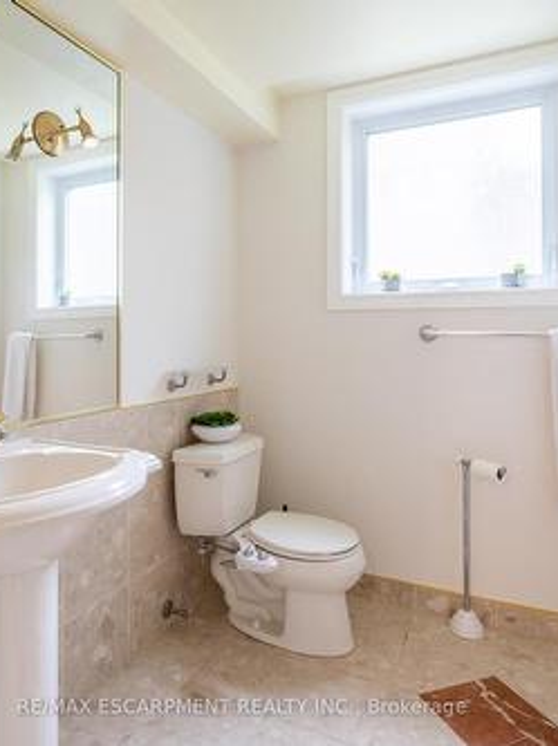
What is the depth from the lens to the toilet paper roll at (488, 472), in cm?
184.6
